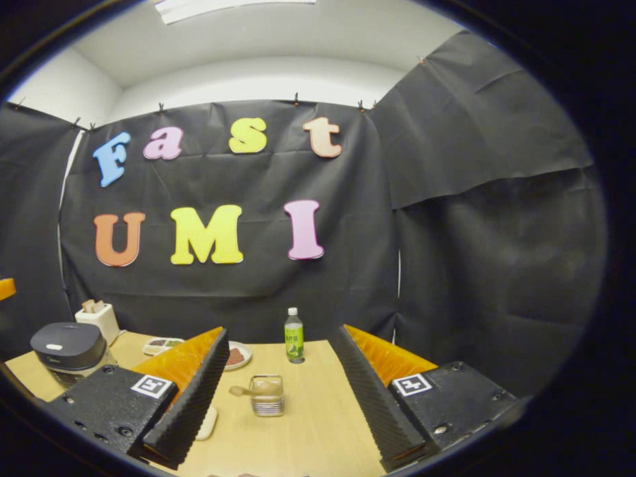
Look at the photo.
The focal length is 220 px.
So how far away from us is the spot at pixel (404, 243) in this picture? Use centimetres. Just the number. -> 100.4
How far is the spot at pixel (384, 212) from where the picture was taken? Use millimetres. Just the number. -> 1060
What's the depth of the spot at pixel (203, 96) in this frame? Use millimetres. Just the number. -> 989
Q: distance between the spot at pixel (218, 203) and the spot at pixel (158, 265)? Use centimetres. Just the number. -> 44.8
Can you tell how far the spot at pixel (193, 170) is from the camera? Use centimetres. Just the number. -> 91.5
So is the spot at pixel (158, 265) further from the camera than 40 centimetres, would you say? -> Yes.
